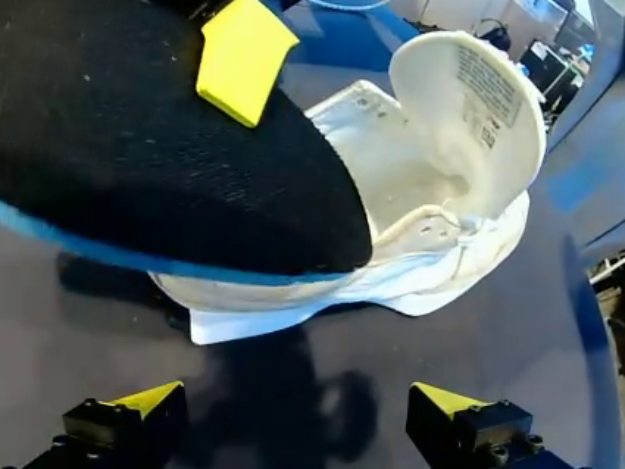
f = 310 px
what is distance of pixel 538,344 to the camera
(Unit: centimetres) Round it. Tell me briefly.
22 cm, roughly.
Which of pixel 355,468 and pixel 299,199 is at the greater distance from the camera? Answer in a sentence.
Pixel 355,468 is further away.
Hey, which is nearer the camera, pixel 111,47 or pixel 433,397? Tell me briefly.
Pixel 111,47.
